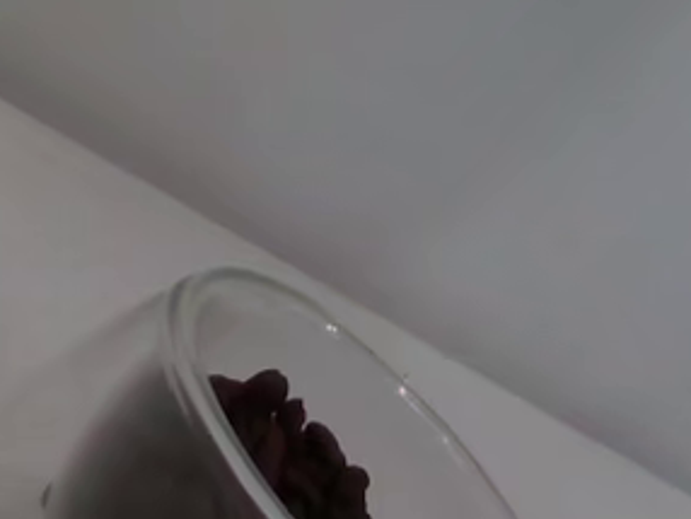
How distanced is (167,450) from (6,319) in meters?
0.15

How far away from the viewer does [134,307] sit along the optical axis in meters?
0.40

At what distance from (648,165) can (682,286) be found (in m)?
0.08

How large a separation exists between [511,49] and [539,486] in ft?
0.56

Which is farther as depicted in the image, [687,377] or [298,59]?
[687,377]

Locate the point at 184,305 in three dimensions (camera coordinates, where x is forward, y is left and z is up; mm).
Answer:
(233, 25, -7)

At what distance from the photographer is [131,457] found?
0.21m

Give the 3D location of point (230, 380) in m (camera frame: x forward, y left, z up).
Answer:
(0.257, 0.020, -0.021)

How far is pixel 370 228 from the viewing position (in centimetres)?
55.1

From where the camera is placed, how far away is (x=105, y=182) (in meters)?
0.45

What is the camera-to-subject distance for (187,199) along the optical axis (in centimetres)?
50.8

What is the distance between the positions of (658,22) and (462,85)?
78 millimetres

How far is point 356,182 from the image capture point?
0.53 m

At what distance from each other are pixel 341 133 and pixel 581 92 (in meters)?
0.10

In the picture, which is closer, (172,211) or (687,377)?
(172,211)

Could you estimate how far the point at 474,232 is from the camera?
572 millimetres

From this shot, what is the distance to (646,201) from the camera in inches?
23.58

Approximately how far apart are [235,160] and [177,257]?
0.199 ft

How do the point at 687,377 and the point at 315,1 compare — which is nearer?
the point at 315,1

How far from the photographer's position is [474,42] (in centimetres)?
51.2

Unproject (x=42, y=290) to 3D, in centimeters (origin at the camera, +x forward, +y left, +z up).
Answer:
(37.1, 7.5, -0.8)
